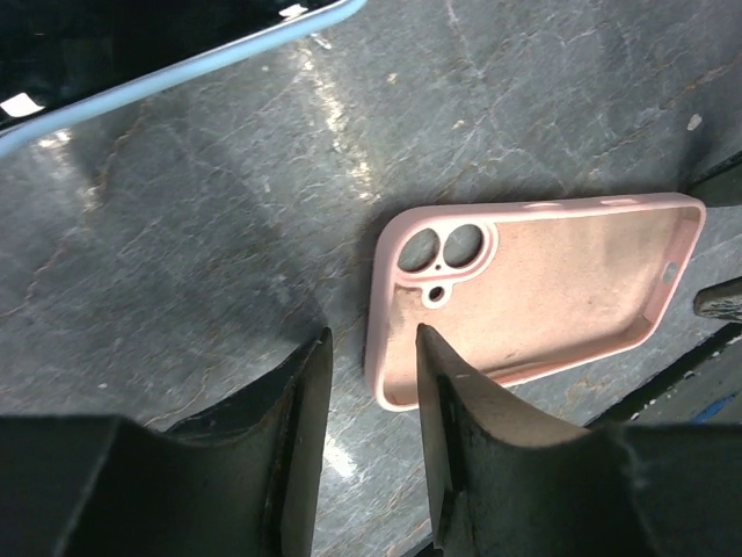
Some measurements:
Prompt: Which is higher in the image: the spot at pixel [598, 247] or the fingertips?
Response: the spot at pixel [598, 247]

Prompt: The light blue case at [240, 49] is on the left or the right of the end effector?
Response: left

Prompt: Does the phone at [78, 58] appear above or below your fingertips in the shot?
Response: above

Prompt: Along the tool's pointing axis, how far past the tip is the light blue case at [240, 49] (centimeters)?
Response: around 1.6 cm

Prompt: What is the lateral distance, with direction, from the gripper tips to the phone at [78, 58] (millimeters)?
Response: left 54 mm

